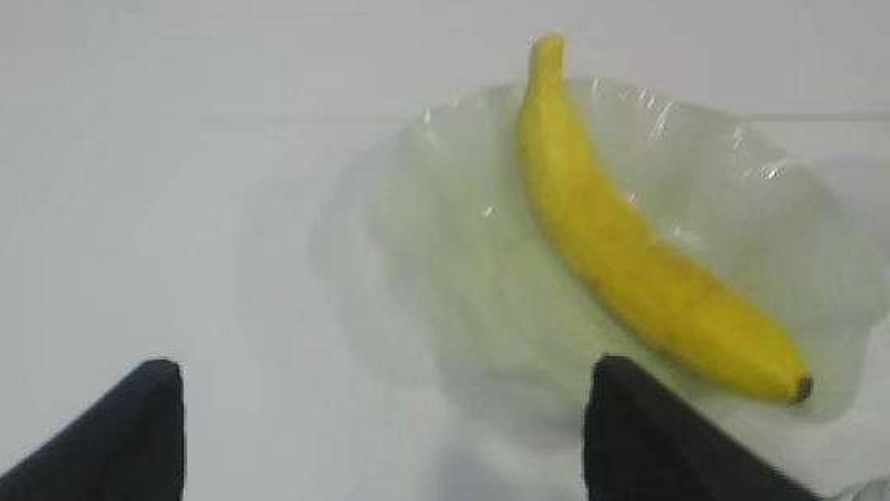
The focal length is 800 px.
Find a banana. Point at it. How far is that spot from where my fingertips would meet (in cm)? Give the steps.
Where the fingertips would meet: at (384, 415), depth: about 12.0 cm
Banana: at (679, 308), depth: about 34.5 cm
Forward = object depth - fingertip depth = 34.5 - 12.0 = 22.5 cm
Right of the fingertips: about 13.1 cm
Down from the fingertips: about 1.2 cm
Total distance = sqrt(forward^2 + right^2 + down^2) = sqrt(22.5^2 + 13.1^2 + 1.2^2) = 26.1 cm
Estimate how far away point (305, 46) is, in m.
0.536
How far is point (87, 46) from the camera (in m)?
0.519
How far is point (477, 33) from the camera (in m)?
0.562
